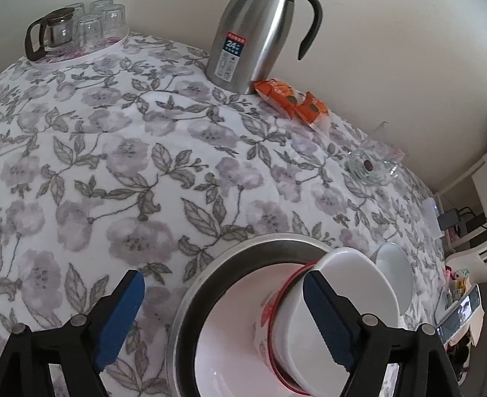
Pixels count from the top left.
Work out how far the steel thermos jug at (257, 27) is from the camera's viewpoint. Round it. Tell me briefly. About 31 centimeters from the camera.
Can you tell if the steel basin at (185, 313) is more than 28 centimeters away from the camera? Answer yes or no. No
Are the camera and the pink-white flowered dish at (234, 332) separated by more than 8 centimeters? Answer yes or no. Yes
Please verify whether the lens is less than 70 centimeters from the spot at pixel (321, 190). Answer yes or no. Yes
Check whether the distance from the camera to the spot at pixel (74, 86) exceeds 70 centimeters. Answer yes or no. No
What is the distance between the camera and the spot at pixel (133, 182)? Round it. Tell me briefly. Approximately 26 centimeters.
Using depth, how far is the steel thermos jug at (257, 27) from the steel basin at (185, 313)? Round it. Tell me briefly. approx 41 centimeters
